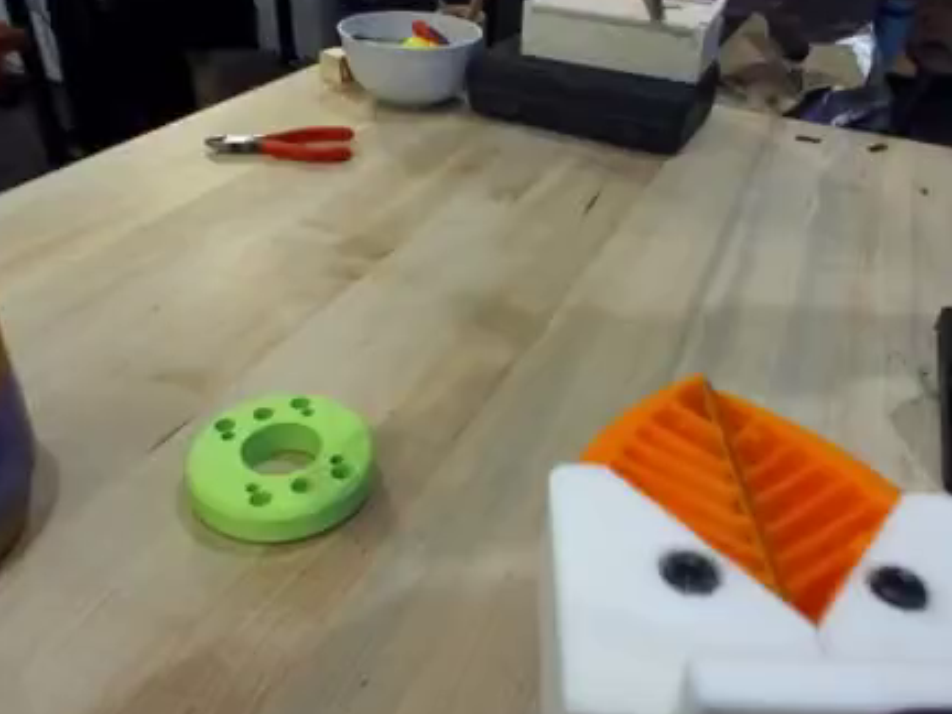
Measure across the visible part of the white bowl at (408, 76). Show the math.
True size ≈ 12.3 cm
Opposite edges: (349, 58), (470, 58)
Apparent size = 470 - 349 = 121 px
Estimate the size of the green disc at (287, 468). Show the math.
True size ≈ 8.3 cm
Opposite edges: (188, 468), (369, 468)
Apparent size = 369 - 188 = 181 px
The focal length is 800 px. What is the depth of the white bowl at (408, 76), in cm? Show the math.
Depth = focal length · true size / apparent size = 800 · 12.3 / 121 = 81.3 cm
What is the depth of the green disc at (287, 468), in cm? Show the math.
Depth = focal length · true size / apparent size = 800 · 8.3 / 181 = 36.7 cm
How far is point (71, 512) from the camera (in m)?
0.373
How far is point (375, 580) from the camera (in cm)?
35.1
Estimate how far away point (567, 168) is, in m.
0.753
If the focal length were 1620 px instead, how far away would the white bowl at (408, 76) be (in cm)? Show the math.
Depth = focal length · true size / apparent size = 1620 · 12.3 / 121 = 164.7 cm
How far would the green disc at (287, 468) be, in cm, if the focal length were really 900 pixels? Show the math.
Depth = focal length · true size / apparent size = 900 · 8.3 / 181 = 41.3 cm
